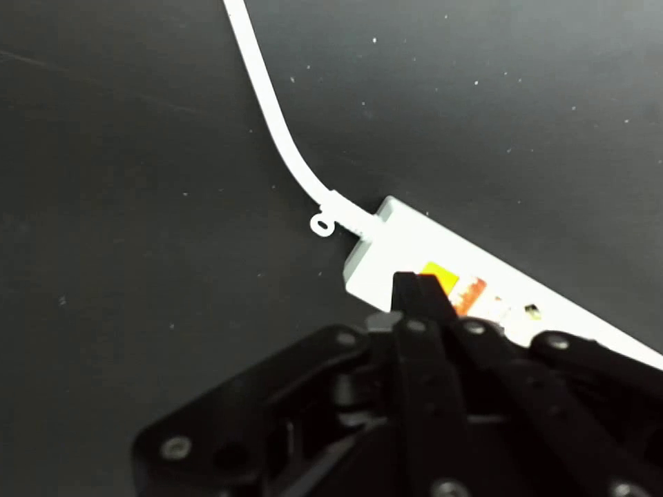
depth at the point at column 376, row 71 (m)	0.260
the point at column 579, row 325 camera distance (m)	0.295
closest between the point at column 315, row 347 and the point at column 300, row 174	point at column 315, row 347
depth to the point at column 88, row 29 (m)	0.254
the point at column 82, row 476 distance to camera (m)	0.342
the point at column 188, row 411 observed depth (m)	0.093
